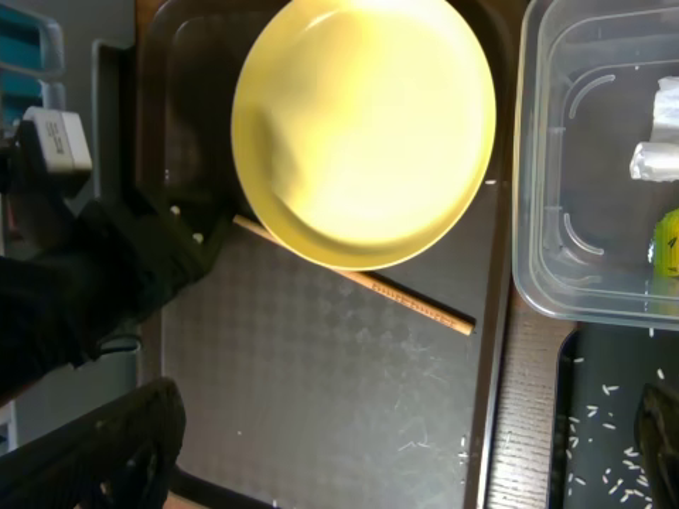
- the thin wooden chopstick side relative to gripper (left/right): left
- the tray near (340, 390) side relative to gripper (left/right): left
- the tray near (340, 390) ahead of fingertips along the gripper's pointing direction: 193 mm
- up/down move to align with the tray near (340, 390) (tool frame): 162 mm down
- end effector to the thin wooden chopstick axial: 213 mm
